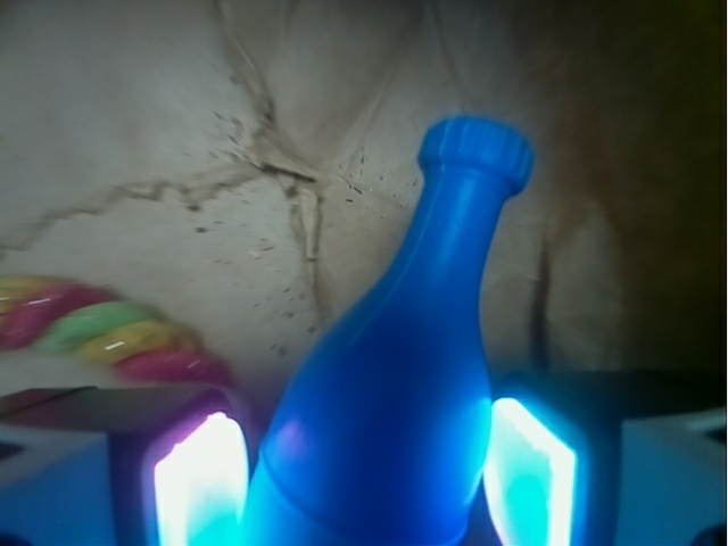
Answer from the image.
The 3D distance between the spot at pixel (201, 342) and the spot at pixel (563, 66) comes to 13.5 cm.
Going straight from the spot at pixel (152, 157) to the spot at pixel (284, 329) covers 6.3 cm.
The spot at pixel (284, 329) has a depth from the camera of 11.2 cm.
